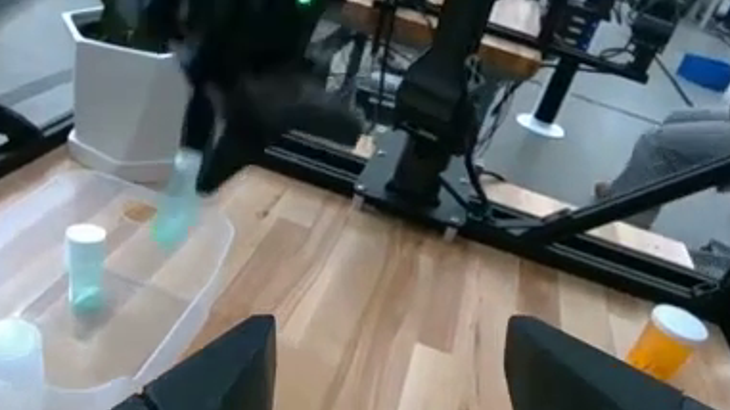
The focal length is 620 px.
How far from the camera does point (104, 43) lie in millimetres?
583

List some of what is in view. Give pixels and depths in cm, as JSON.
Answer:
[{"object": "amber bottle", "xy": [667, 343], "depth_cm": 52.3}]

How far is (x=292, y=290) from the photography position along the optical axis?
1.782ft

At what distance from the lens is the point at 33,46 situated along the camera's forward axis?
3.026 metres

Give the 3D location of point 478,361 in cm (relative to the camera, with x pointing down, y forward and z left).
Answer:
(13.4, 52.8, -9.6)

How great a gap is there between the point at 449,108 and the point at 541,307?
0.223 meters

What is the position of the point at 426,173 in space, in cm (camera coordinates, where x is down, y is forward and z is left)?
(-3.4, 69.2, -6.7)

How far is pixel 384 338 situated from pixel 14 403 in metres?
0.280

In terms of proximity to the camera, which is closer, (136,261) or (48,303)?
(48,303)

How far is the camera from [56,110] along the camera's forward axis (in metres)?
2.542

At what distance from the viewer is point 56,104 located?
257.7cm

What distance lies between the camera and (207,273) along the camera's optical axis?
53.3 centimetres

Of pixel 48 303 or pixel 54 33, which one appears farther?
pixel 54 33

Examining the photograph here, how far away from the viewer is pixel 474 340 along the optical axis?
0.550m

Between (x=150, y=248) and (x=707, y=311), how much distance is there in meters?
0.586

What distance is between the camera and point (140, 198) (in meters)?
0.600

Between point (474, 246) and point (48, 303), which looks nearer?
point (48, 303)

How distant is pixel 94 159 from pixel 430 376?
0.389 m
